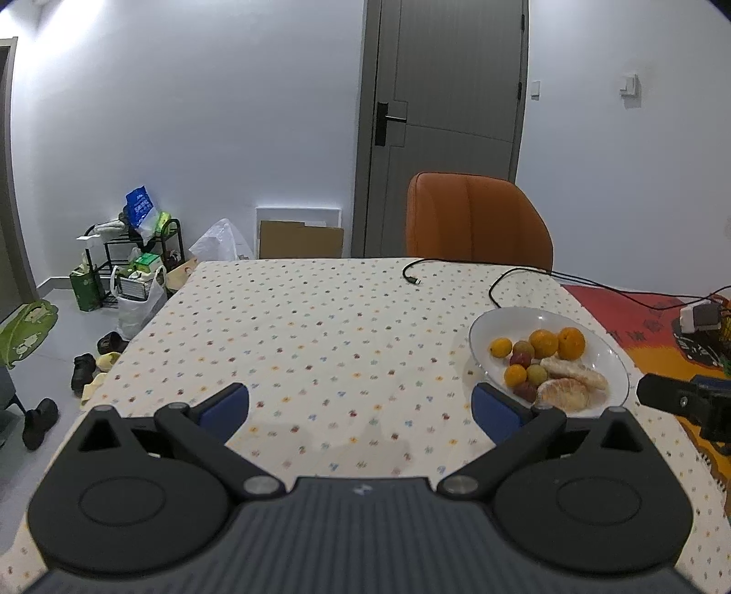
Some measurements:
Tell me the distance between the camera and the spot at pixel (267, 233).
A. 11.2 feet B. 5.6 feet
B
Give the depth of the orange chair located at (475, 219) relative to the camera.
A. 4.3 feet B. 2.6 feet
B
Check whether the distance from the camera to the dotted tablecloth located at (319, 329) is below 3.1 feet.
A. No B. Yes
B
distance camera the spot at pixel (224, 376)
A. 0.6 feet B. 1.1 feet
B
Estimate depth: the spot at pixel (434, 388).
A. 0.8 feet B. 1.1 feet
B
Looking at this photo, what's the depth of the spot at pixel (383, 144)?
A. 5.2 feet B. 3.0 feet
A
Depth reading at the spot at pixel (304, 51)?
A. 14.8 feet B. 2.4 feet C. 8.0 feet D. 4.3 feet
D
